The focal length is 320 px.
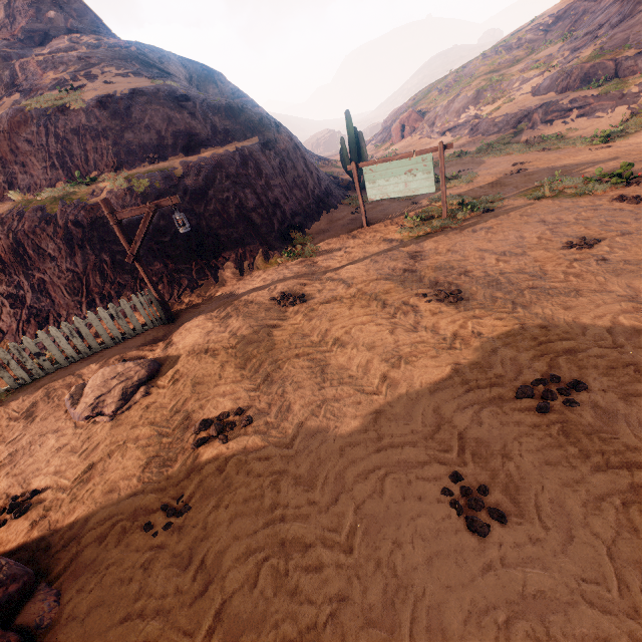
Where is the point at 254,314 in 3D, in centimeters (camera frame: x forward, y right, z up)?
(736, -153, 15)

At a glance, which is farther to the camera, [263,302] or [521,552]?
[263,302]

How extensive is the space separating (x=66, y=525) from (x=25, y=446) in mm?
2556

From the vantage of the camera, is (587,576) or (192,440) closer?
(587,576)

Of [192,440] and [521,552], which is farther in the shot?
[192,440]

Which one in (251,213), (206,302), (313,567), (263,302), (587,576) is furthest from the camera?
(251,213)

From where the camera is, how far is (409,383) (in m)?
4.47

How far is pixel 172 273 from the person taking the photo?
9.66 m

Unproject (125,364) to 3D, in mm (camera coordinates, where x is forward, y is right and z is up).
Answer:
(6344, -3856, -862)

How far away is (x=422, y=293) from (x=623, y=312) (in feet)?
9.82

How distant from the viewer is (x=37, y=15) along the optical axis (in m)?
23.2

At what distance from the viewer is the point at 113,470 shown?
445cm

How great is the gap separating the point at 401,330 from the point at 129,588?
476cm

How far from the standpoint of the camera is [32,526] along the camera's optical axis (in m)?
3.99

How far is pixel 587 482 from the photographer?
2.87m

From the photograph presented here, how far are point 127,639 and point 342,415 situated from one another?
9.36 feet

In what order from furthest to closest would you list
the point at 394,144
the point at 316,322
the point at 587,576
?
the point at 394,144
the point at 316,322
the point at 587,576

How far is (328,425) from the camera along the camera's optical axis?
13.8 feet

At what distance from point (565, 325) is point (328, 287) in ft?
15.9

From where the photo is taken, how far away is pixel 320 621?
248cm

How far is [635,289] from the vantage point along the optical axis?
16.7ft

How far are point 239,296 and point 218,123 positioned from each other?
10.8 metres

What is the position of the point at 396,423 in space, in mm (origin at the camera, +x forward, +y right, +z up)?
(3938, 929, -1261)
